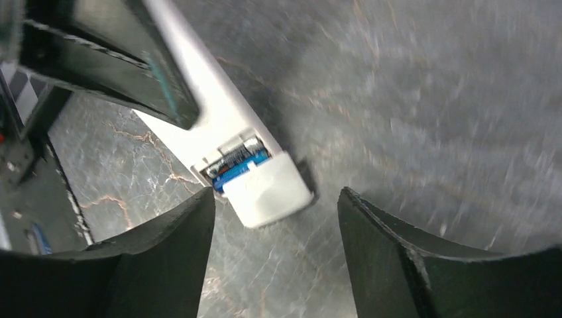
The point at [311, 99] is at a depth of 18.1 cm.
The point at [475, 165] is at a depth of 13.8 cm.
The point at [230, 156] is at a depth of 17.1 cm.
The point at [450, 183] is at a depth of 14.2 cm.
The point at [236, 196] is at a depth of 17.5 cm.
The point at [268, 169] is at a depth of 16.9 cm.
